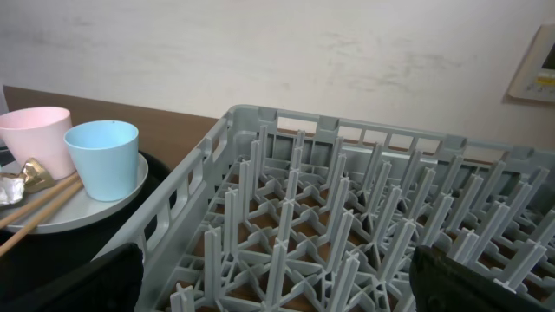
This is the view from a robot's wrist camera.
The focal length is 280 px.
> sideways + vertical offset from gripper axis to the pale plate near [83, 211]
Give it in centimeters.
23.4cm to the left and 13.2cm down
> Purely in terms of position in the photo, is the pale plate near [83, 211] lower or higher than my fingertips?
higher
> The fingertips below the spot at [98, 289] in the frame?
no
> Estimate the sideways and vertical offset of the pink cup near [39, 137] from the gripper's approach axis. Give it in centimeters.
29.2cm to the left and 5.2cm down
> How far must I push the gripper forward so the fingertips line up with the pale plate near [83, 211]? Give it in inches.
roughly 8.1in
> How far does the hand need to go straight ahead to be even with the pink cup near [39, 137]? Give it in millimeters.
roughly 248mm
